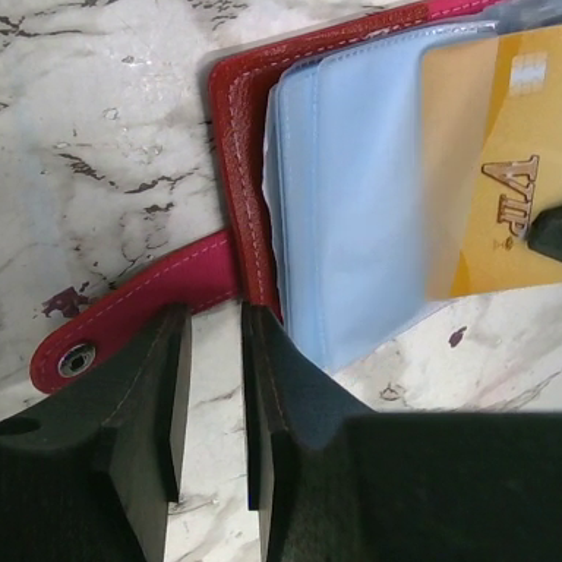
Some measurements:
To bring the gold card near (524,109) within the gripper's grasp, should the gripper travel toward the camera image's right side? Answer in JSON. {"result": "yes"}
The gold card near (524,109) lands on which side, right or left, if the image is flipped side-to-side? Answer in JSON. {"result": "left"}
